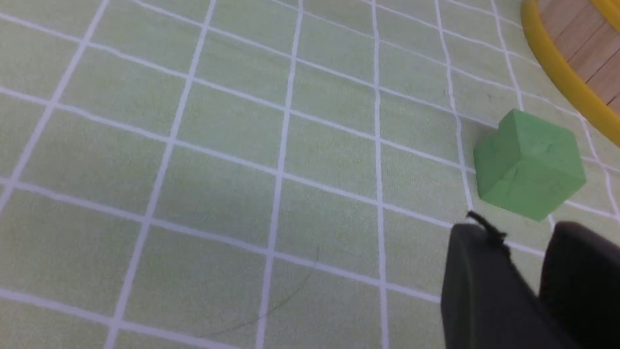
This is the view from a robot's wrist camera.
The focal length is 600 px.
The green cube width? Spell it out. five centimetres
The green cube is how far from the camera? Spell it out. twenty-eight centimetres
